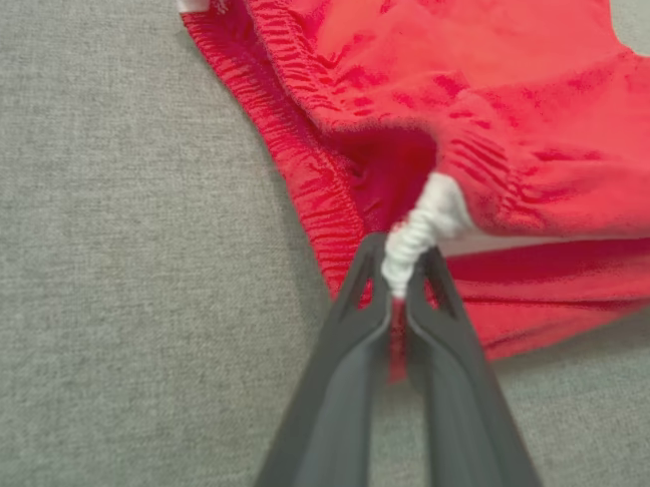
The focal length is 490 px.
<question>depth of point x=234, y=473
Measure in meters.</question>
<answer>0.133 meters</answer>
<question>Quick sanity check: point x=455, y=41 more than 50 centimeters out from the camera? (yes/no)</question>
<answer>no</answer>
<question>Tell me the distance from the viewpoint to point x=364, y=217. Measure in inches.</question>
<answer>6.2 inches</answer>
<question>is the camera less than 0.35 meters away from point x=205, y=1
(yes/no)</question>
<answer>yes</answer>
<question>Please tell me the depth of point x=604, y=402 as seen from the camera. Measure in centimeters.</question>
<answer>16.3 centimeters</answer>
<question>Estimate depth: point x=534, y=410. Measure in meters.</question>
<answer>0.156 meters</answer>
